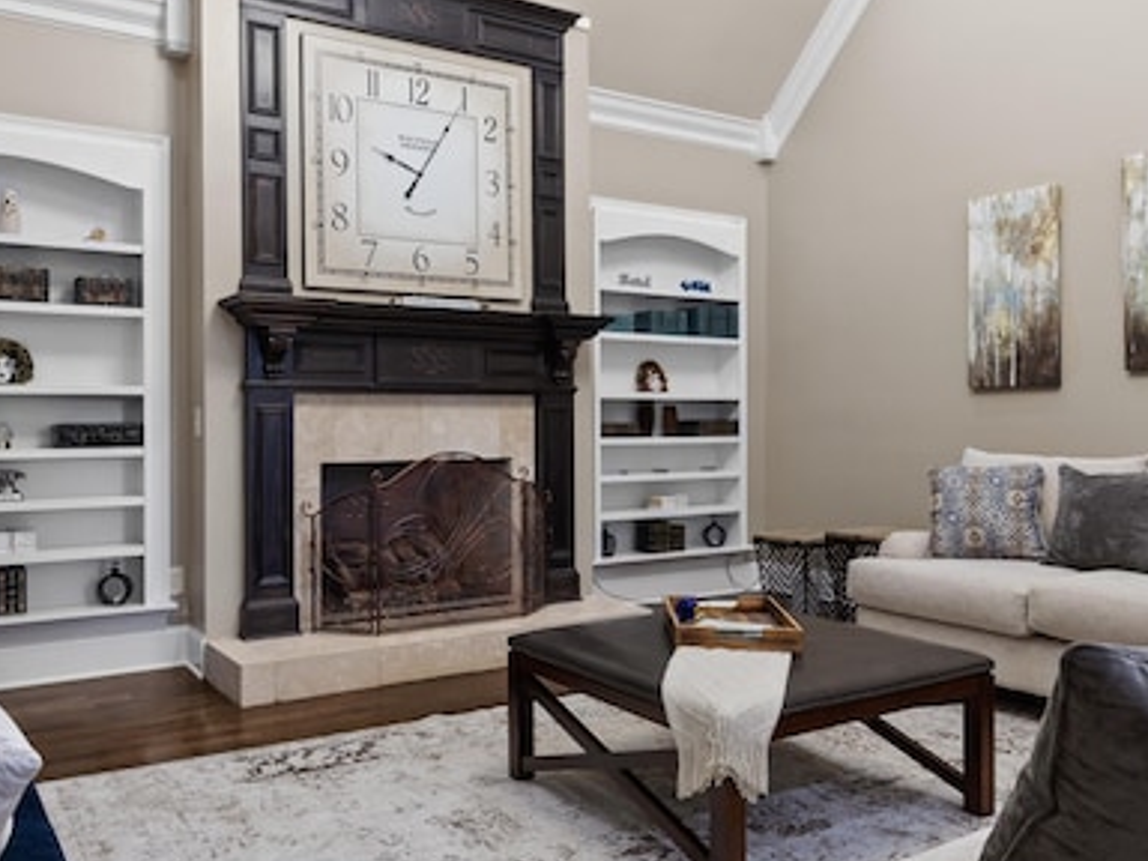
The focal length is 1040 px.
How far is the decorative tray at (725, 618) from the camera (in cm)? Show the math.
Edges: (665, 617), (800, 624)
Physical size ~ 38.0 cm
Size in pixels = sqrt((800 - 665)**2 + (624 - 617)**2) = 135 px
Depth = focal length * physical size / size in pixels = 1040 * 38.0 / 135 = 292.7 cm
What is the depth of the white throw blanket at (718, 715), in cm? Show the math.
Edges: (747, 650), (747, 802)
Physical size ~ 33.6 cm
Size in pixels = 802 - 650 = 152 px
Depth = focal length * physical size / size in pixels = 1040 * 33.6 / 152 = 229.9 cm
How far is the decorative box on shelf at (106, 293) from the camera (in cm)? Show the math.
Edges: (72, 290), (141, 292)
Physical size ~ 29.8 cm
Size in pixels = sqrt((141 - 72)**2 + (292 - 290)**2) = 69 px
Depth = focal length * physical size / size in pixels = 1040 * 29.8 / 69 = 449.2 cm
